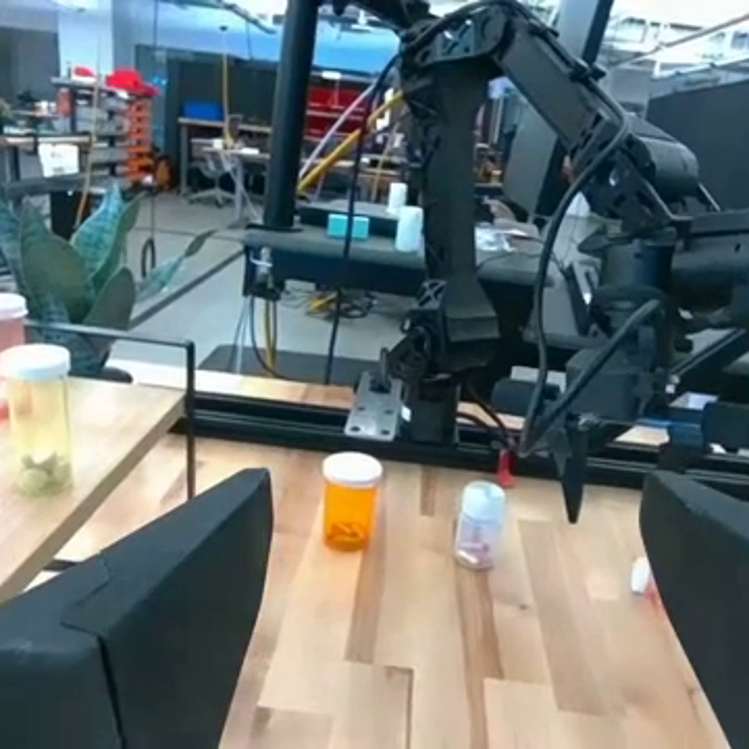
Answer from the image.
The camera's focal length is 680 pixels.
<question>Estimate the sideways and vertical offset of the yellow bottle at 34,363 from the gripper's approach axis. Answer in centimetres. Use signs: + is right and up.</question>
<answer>[-16.1, -3.2]</answer>
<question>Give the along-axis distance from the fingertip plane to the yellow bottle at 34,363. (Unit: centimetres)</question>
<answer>16.5</answer>
